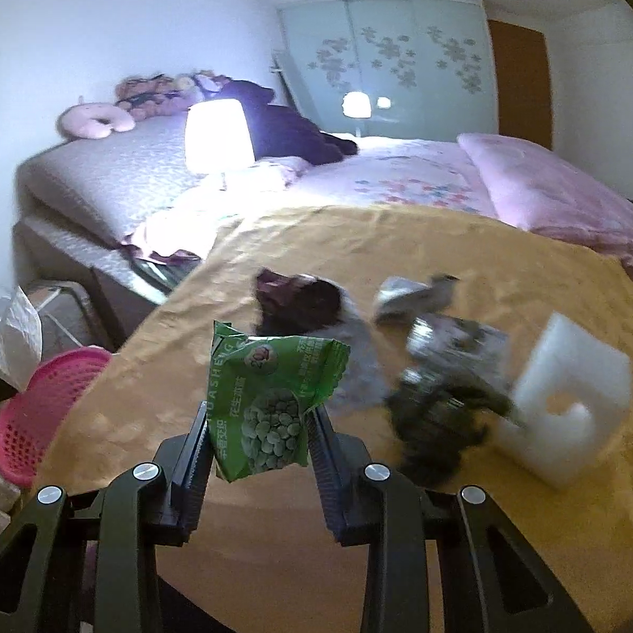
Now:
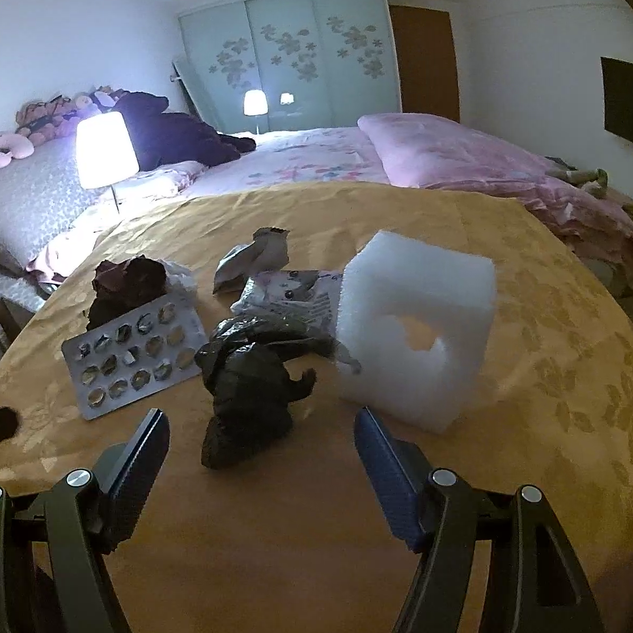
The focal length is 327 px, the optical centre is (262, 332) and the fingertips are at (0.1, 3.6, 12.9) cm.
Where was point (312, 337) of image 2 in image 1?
[491, 396]
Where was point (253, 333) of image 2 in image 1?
[451, 388]
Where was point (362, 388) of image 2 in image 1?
[515, 444]
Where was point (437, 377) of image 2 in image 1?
[572, 443]
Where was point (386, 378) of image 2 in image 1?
[537, 439]
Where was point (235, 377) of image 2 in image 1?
[437, 429]
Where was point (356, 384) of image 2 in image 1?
[513, 440]
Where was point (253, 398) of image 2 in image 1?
[448, 449]
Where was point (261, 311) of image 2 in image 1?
[440, 359]
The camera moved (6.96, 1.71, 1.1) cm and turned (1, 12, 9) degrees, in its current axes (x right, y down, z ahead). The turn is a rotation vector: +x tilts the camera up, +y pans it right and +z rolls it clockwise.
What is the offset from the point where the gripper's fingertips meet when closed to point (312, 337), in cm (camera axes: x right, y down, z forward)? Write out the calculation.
In image 1: (491, 396)
Lens distortion: too large to triangulate
Depth ≈ 14.4 cm
Right of the camera = (x - centre x) · depth / focal length = (312 - 262) · 14.4 / 327 = 2.2 cm
Down from the camera = (y - centre y) · depth / focal length = (337 - 332) · 14.4 / 327 = 0.2 cm
From the fingertips = (right, down, depth) - fingertips = (2.2, 0.2, 14.4) - (0.1, 3.6, 12.9) = (2.1, -3.4, 1.5) cm
Between the fingers? no
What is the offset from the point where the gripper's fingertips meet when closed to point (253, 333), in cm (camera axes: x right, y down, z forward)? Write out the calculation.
In image 1: (451, 388)
Lens distortion: too large to triangulate
Depth ≈ 14.9 cm
Right of the camera = (x - centre x) · depth / focal length = (253 - 262) · 14.9 / 327 = -0.4 cm
Down from the camera = (y - centre y) · depth / focal length = (333 - 332) · 14.9 / 327 = 0.0 cm
From the fingertips = (right, down, depth) - fingertips = (-0.4, 0.0, 14.9) - (0.1, 3.6, 12.9) = (-0.5, -3.6, 2.0) cm
Between the fingers? no
